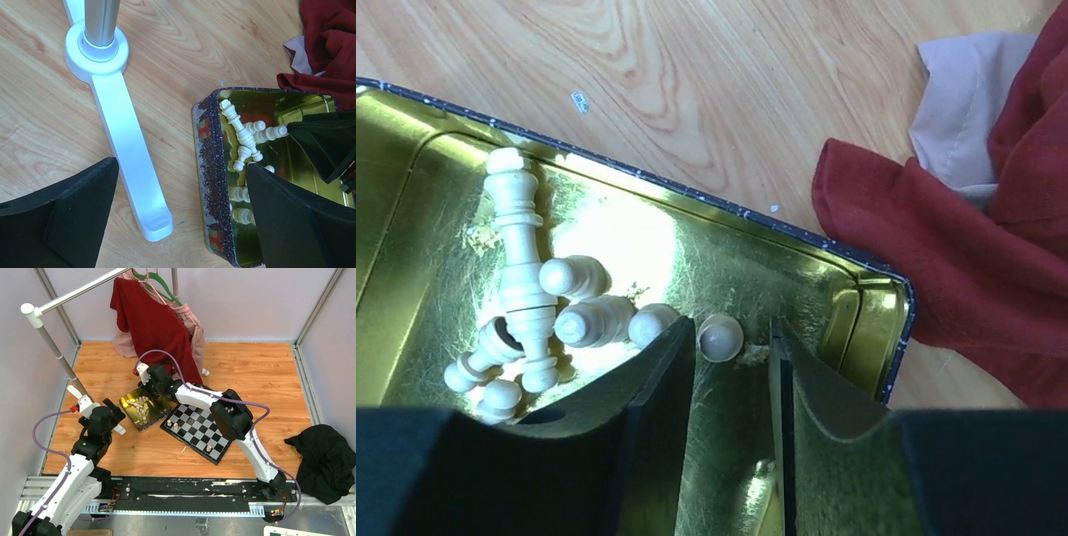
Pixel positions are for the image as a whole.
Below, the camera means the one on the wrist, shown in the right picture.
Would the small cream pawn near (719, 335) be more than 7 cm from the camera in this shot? Yes.
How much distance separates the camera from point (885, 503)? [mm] 35 mm from the camera.
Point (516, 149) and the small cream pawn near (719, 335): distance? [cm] About 9.4 cm apart.
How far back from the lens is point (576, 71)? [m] I'd estimate 0.185 m.
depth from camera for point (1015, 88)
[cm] 16.5 cm.
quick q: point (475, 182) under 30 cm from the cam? Yes.
